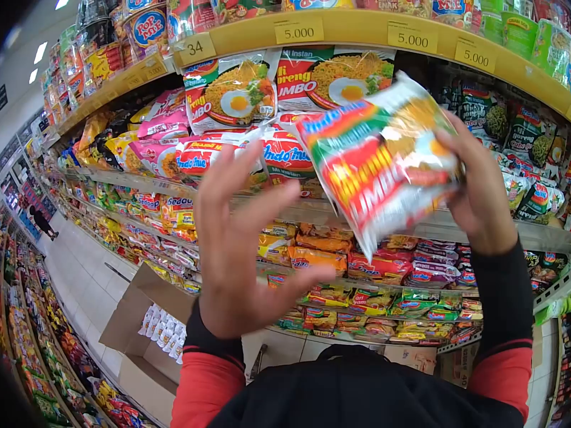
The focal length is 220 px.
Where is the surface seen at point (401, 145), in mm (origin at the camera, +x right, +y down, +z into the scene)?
(86, -52, 143)

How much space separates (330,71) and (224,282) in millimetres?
235

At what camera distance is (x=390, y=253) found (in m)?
0.421

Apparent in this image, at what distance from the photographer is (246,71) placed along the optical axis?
21.9 cm

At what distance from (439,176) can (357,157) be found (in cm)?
6.9

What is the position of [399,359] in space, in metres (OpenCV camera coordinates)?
(0.582, 0.778, 0.851)

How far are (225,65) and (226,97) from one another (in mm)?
44

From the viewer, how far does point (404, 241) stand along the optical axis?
39.9 centimetres

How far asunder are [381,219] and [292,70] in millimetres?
203

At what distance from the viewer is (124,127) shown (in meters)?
0.431

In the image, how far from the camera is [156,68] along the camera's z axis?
23.5 cm

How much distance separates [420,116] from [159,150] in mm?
378

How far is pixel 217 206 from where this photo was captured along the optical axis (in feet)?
0.405

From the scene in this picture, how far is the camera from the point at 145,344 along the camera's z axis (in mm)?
784

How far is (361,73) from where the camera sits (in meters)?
0.198

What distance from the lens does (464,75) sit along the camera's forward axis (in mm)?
233

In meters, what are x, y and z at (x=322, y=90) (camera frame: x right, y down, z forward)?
(0.041, -0.145, 0.227)

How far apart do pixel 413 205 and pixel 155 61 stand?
366mm
